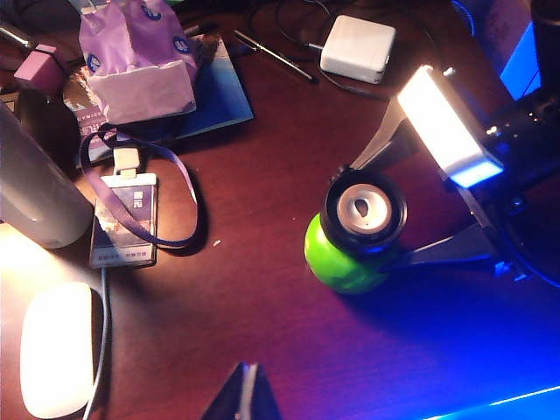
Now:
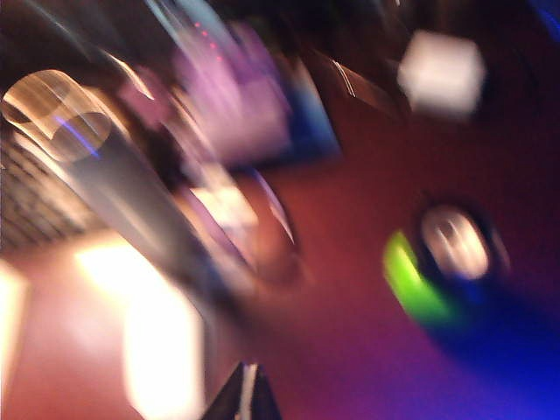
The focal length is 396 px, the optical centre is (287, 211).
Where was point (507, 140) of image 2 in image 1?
hidden
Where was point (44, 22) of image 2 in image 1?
out of view
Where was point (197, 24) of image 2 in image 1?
out of view
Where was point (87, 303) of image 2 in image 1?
out of view
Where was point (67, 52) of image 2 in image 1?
out of view
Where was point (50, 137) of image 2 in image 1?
out of view
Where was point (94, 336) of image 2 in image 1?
out of view
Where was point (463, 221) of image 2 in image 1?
[375, 193]
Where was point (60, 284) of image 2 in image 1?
out of view
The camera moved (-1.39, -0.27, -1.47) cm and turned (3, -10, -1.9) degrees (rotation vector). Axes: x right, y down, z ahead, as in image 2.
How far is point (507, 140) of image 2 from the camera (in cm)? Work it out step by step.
Same point in image 1: hidden, so can't triangulate
Estimated depth ≈ 45.9 cm
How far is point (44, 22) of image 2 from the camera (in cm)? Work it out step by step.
Same point in image 1: out of view, so can't triangulate
Estimated depth ≈ 61.5 cm
